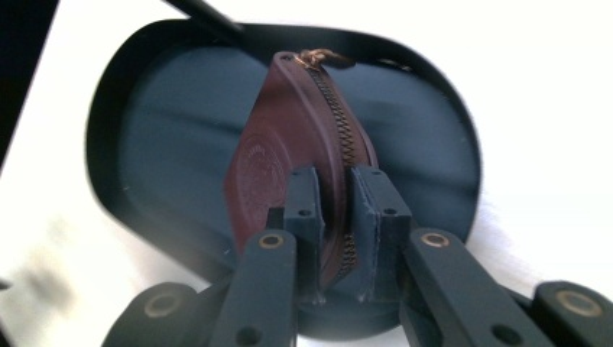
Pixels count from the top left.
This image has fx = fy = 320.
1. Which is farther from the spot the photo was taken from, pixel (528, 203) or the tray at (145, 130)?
tray at (145, 130)
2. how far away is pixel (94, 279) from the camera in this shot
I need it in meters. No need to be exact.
0.28
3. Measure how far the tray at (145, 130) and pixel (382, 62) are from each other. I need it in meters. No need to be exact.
0.21
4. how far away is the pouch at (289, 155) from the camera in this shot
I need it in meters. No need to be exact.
0.13
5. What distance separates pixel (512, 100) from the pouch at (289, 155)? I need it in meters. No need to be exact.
0.11
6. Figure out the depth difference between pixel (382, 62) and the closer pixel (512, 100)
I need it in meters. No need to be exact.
0.03
